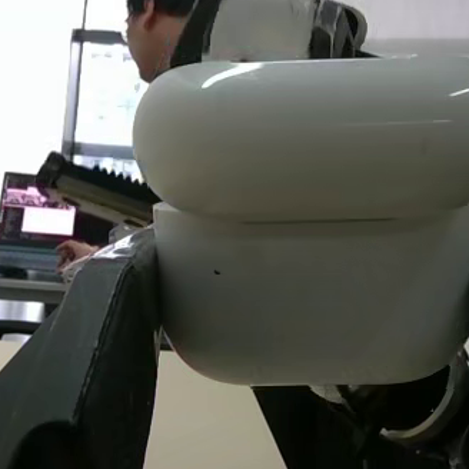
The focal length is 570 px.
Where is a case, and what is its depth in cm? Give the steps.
Position in the image: (321, 238)
Endpoints: (323, 61), (330, 384)
Size in the image = sqrt((330 - 323)**2 + (384 - 61)**2) = 323 px
Actual size ~ 5.0 cm
Distance = focal length * actual size / size in the image = 570 * 5.0 / 323 = 8.8 cm
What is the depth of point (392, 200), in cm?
8.0
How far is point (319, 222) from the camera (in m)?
0.085
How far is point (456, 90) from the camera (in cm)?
7.7
